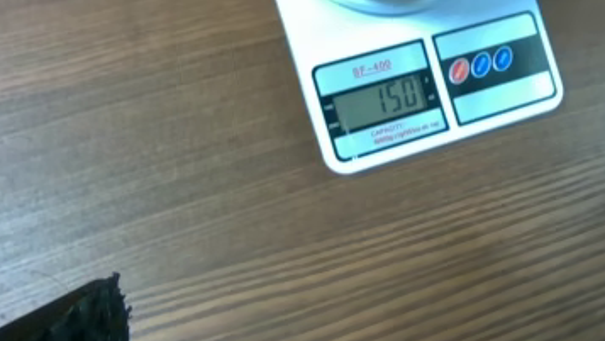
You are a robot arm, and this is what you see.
The estimated depth of the surface at (378,279) from the camera is 12.4 inches.
Along the camera's viewing axis, the surface at (163,218) is 12.5 inches out.
By my estimate, the surface at (531,272) is 12.4 inches from the camera.
The surface at (344,114) has a depth from the camera of 12.0 inches.
Straight-line distance, the surface at (531,272) to the surface at (378,279): 3.6 inches.
Relative to the camera, the surface at (231,275) sits at a depth of 12.4 inches.
The scene depth at the surface at (571,139) is 12.8 inches.
